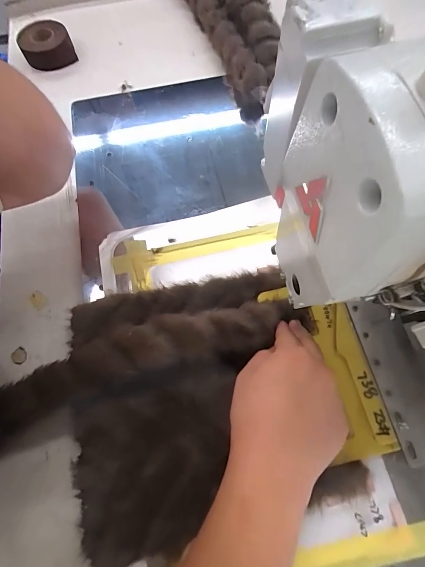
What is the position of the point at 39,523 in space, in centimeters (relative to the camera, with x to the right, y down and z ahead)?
(-17.7, 24.4, 31.3)

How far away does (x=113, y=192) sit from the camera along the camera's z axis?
443 millimetres

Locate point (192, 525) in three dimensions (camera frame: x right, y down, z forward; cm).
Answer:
(-1.7, 21.0, 26.7)

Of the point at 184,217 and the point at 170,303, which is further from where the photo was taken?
the point at 184,217

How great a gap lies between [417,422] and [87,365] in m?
0.323

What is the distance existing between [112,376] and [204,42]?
2.008ft

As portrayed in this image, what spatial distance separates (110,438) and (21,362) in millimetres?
153

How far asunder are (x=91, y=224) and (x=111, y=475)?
13.83 inches

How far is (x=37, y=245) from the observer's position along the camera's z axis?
0.423 meters

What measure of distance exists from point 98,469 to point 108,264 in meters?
0.222

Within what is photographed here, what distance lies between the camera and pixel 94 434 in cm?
30.8

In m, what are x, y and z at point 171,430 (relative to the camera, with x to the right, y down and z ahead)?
(-0.040, 0.145, 0.302)

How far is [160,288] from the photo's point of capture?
36.4cm

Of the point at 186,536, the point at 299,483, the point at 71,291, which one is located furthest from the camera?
the point at 71,291

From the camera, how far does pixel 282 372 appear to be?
0.804ft

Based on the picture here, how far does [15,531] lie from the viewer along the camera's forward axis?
0.310 metres

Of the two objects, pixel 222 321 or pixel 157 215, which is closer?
pixel 222 321

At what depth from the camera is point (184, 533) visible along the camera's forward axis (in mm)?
265

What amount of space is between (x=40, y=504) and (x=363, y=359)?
0.368 m

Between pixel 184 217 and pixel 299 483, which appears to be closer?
pixel 299 483

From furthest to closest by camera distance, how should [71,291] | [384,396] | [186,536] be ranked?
[71,291] → [384,396] → [186,536]

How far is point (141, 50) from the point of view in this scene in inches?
24.64

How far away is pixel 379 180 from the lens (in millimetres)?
123
